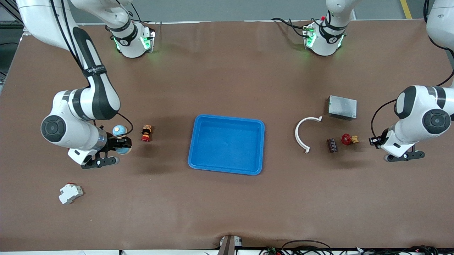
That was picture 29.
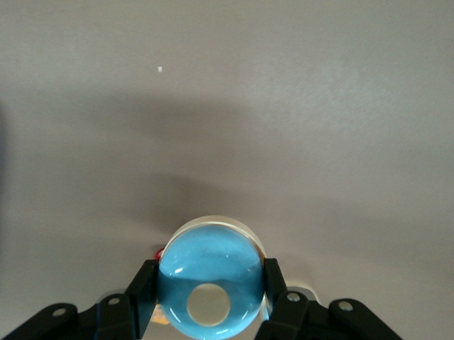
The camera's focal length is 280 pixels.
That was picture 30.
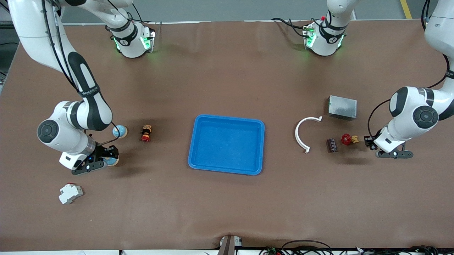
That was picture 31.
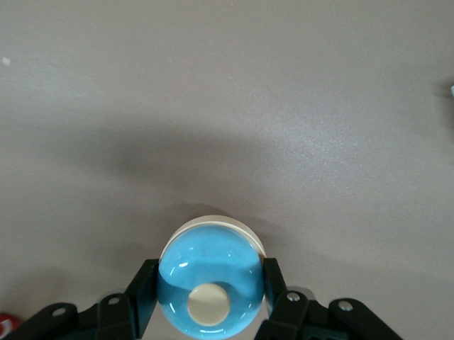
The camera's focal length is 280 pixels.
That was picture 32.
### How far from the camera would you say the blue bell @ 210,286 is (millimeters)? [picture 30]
127 millimetres.

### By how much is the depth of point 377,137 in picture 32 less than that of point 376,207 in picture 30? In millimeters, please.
92 millimetres.

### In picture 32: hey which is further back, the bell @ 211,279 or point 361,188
Point 361,188.

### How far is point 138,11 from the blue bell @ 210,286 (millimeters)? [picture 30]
245 millimetres.

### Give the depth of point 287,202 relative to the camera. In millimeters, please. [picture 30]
280 millimetres.

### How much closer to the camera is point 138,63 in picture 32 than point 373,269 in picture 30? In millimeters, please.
106 millimetres.

